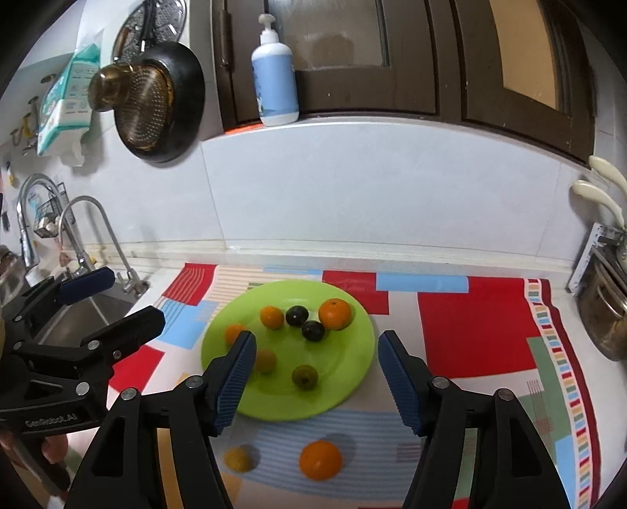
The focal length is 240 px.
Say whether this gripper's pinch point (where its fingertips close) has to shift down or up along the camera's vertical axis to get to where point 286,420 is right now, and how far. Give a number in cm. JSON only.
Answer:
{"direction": "down", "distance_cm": 11.2}

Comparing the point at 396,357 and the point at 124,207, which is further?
the point at 124,207

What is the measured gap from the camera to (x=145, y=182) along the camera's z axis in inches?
14.75

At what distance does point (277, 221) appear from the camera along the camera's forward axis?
0.382 metres

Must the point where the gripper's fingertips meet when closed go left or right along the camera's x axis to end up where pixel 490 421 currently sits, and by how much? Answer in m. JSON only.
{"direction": "right", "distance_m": 0.057}

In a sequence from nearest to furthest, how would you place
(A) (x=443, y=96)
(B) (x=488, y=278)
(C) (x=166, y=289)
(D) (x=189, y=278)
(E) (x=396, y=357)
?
1. (E) (x=396, y=357)
2. (A) (x=443, y=96)
3. (B) (x=488, y=278)
4. (C) (x=166, y=289)
5. (D) (x=189, y=278)

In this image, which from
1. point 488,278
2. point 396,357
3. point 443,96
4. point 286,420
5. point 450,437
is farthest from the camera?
point 488,278

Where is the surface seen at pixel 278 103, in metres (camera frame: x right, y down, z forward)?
(-0.053, -0.231, 0.275)

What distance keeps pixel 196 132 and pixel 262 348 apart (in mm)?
338

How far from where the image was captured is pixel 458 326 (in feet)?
0.953

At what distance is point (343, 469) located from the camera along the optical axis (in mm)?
169

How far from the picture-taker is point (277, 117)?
289 millimetres

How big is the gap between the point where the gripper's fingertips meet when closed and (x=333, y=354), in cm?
16.2

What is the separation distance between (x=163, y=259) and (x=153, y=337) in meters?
0.450

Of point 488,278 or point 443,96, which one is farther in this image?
point 488,278

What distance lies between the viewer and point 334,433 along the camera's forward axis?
0.202 meters

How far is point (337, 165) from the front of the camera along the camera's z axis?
1.014 feet

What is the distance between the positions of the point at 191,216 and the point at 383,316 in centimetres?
37.8

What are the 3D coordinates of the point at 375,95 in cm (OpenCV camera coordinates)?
(8.9, -26.4, 29.0)

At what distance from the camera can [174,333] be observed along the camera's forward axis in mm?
321

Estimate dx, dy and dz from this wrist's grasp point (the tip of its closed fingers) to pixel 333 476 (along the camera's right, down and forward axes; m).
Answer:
(0.013, 0.142, 0.021)

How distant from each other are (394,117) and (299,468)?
447mm

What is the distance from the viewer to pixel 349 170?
0.310m

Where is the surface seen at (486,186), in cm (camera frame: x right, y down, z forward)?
(24.7, -12.1, 27.3)

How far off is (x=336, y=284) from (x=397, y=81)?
337 mm

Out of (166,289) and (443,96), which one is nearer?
(443,96)

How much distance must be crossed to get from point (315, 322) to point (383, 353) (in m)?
0.187
